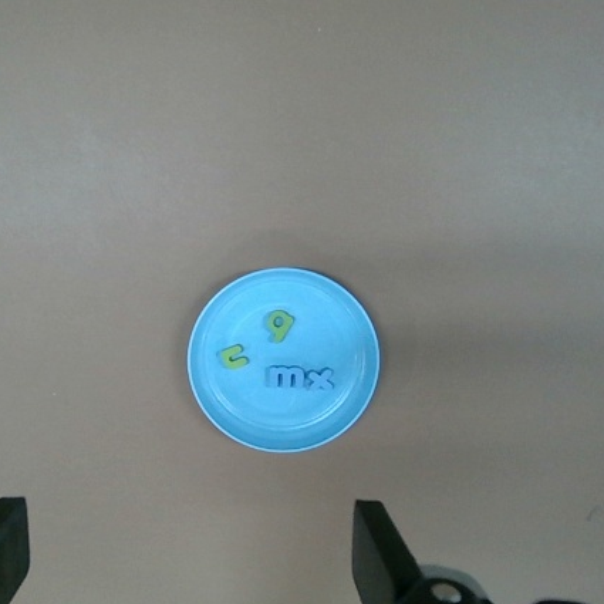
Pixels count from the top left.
How much does the wrist need to advance for the fingertips to be even with the blue plate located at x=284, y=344 (inches)?
=> 17.0 in
pointing line of jaws within 2 in of the blue plate
=> no
